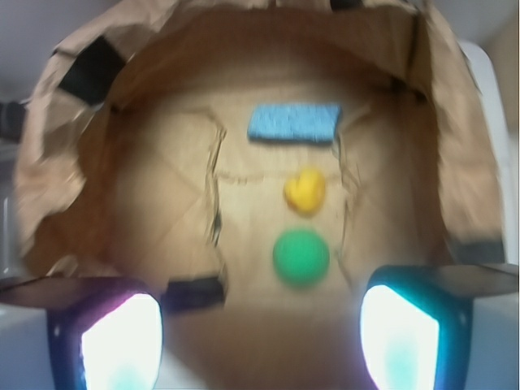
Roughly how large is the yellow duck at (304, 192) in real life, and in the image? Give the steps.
Real size ≈ 3.3 cm
Edges: (289, 204), (324, 179)
Apparent size = sqrt((324 - 289)^2 + (204 - 179)^2) = 43 px
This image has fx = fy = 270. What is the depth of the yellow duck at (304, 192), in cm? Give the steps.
Distance = focal length * real size / apparent size = 270 * 3.3 / 43 = 20.7 cm
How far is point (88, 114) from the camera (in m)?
0.158
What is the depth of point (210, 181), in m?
0.221
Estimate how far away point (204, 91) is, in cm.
22.9
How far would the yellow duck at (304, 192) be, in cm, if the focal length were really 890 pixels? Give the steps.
Distance = focal length * real size / apparent size = 890 * 3.3 / 43 = 68.3 cm
